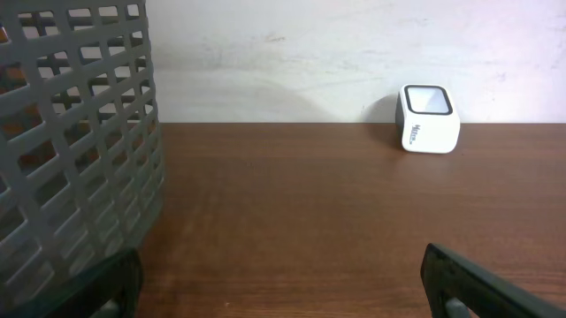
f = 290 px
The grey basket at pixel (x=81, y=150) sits 18.4 centimeters from the gripper's fingertips.
